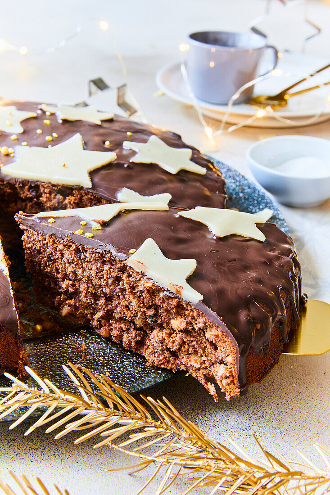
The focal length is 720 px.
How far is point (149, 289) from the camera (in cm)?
45.8
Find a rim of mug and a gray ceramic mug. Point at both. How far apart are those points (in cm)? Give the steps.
Rim of mug: pixel (228, 48), depth ≈ 65.9 cm
Gray ceramic mug: pixel (225, 64), depth ≈ 66.9 cm
Difference across the image ≈ 1.2 cm
Depth difference = 66.9 − 65.9 = 1.0 cm
Total distance = √(difference across the image² + depth difference²) = √(1.2² + 1.0²) = 1.6 cm
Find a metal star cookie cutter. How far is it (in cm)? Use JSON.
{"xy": [105, 87], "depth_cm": 68.6}
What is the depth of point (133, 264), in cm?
45.7
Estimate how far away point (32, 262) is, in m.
0.51
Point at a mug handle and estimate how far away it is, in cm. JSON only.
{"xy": [274, 60], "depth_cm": 68.4}
